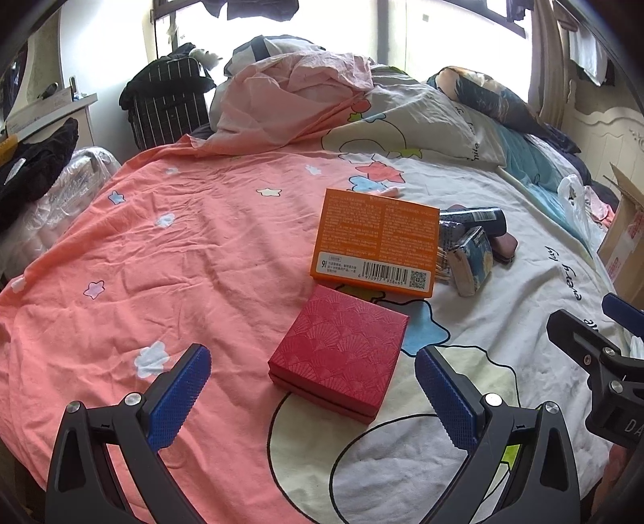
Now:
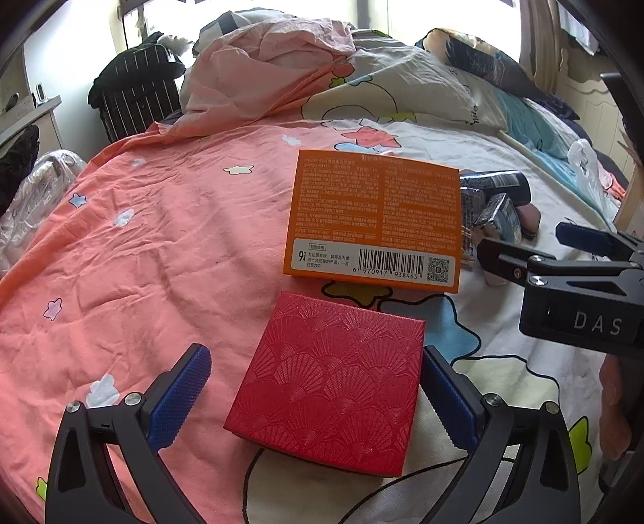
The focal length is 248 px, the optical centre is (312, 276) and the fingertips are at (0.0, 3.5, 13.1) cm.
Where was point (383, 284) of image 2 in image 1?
[378, 287]
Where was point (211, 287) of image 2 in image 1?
[252, 282]
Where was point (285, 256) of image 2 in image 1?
[312, 263]
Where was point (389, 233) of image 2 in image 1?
[384, 252]
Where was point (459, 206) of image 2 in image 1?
[437, 236]
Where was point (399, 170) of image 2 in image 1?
[395, 208]
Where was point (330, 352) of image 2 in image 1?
[344, 324]
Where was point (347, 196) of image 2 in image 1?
[358, 225]
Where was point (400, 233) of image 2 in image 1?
[392, 252]
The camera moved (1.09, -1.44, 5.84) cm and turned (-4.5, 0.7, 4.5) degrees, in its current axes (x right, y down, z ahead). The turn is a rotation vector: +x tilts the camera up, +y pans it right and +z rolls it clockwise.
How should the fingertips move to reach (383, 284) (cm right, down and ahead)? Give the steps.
Same point in image 1: (378, 287)
Lens distortion: small
With the camera's turn undone = (378, 287) rotated by (4.5, -0.7, -4.5) degrees = (375, 262)
Shift in y = 262 − 284 = -22 px
Pixels from centre = 262 − 276 = -14 px
Depth = (focal length × move down − pixels from centre × move ahead) / shift = (248 × (-1.44) − (-14) × 5.84) / (-22) = (-357.12 − (-81.76)) / (-22) = -275.36 / (-22) = 12.5 cm
Right of the camera = (x − centre x) × depth / focal length = (383 − 312) × 12.5 / 248 = 3.6 cm
Down from the camera = (y − centre y) × depth / focal length = (284 − 276) × 12.5 / 248 = 0.4 cm
From the fingertips = (right, down, depth) − fingertips = (3.6, 0.4, 12.5) − (0.0, 3.5, 13.1) = (3.6, -3.1, -0.6) cm
Between the fingers? no
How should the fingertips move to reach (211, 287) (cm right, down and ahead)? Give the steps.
Same point in image 1: (252, 282)
Lens distortion: too large to triangulate
Estimated depth ≈ 15.2 cm
Right of the camera ≈ -6.6 cm
Down from the camera ≈ 0.8 cm
From the fingertips = (right, down, depth) − fingertips = (-6.6, 0.8, 15.2) − (0.0, 3.5, 13.1) = (-6.6, -2.7, 2.1) cm
Between the fingers? no
